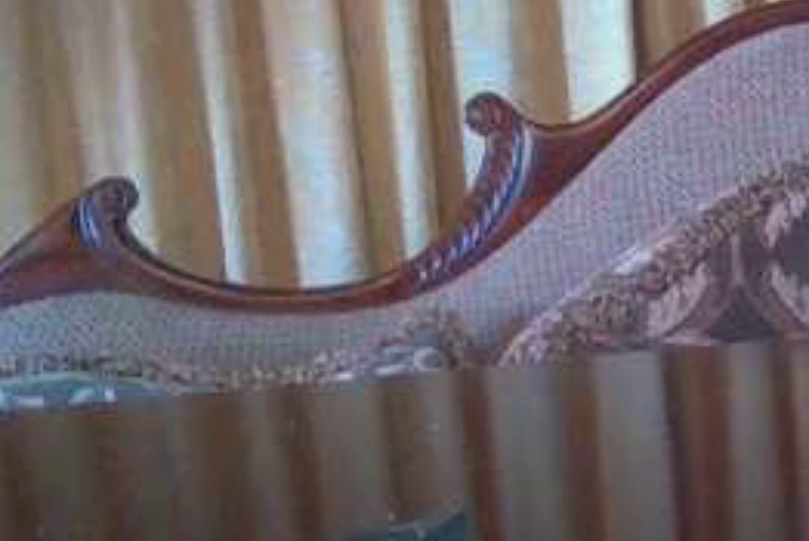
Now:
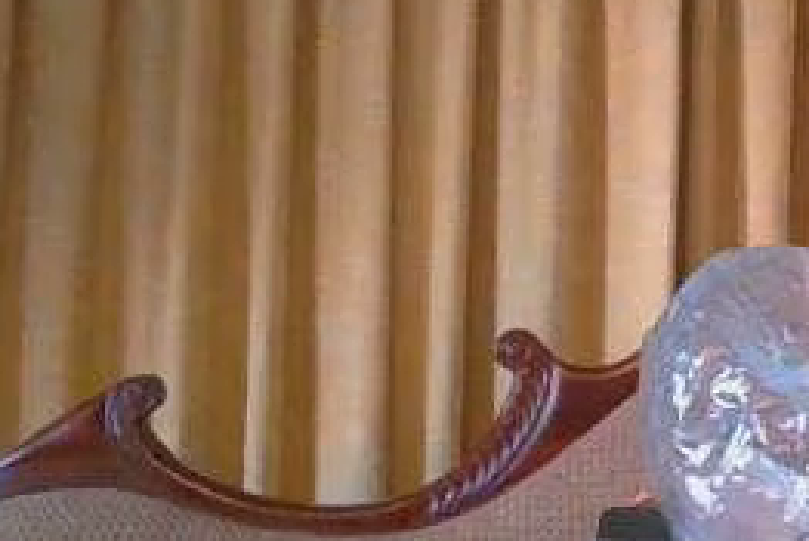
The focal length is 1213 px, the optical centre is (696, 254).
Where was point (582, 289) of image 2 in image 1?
[540, 59]
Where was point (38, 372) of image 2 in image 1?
[3, 201]
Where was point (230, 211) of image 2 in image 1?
[172, 20]
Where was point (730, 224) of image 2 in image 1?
out of view
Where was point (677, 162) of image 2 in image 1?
out of view
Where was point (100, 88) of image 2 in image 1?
out of view
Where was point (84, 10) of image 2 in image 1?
out of view
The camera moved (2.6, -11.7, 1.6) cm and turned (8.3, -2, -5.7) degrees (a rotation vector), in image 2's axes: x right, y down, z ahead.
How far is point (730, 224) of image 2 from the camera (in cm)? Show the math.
Match in image 1: out of view, so can't triangulate
Depth: about 234.6 cm
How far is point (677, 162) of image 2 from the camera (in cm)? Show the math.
Match in image 1: out of view, so can't triangulate
Depth: about 227.3 cm
